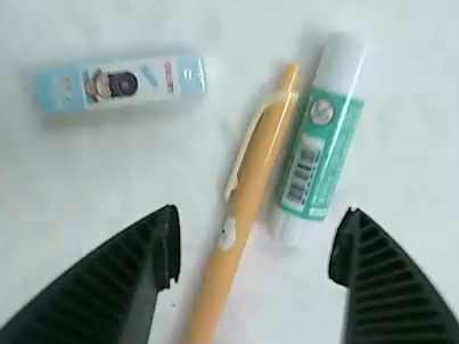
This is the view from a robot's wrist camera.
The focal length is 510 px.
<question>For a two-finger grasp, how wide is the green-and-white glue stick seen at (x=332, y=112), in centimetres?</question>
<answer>roughly 2.1 cm</answer>
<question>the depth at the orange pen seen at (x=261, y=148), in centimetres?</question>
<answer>roughly 21.0 cm</answer>
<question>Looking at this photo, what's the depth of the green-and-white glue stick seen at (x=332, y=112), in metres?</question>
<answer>roughly 0.205 m</answer>
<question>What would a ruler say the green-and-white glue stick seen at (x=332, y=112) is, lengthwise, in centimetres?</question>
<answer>roughly 8.7 cm</answer>
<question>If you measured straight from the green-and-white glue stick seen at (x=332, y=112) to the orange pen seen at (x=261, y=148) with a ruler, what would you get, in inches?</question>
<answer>roughly 1.3 in</answer>
